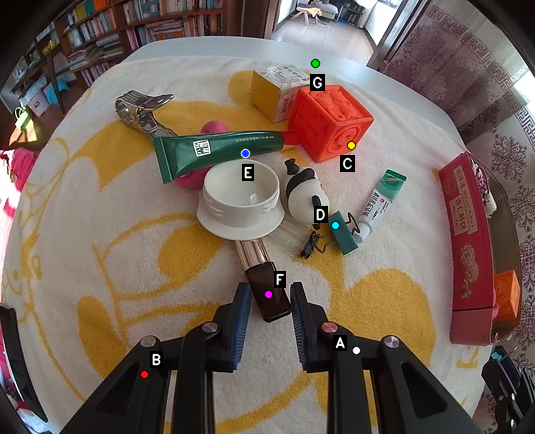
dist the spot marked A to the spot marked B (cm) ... 7.4
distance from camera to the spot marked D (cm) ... 15.1
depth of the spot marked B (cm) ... 4.6
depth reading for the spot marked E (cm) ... 13.8
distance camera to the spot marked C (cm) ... 18.0
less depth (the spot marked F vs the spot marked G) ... spot marked F
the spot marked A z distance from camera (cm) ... 6.2
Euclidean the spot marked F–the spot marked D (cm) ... 7.3
